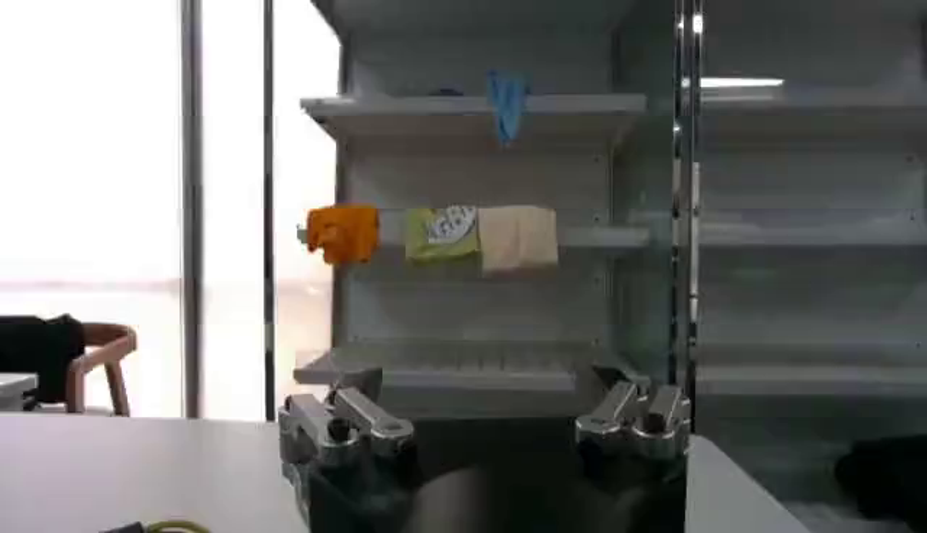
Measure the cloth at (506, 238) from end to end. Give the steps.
Real size ~ 18.6 cm
Edges: (479, 240), (554, 235)
Apparent size = sqrt((554 - 479)**2 + (240 - 235)**2) = 75 px
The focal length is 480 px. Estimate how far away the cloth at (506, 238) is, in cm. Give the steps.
Distance = focal length * real size / apparent size = 480 * 18.6 / 75 = 119.0 cm
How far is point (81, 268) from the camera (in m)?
1.975
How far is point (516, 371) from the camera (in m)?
1.231
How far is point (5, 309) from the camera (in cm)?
200.4
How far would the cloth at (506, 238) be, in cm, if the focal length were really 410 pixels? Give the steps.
Distance = focal length * real size / apparent size = 410 * 18.6 / 75 = 101.7 cm
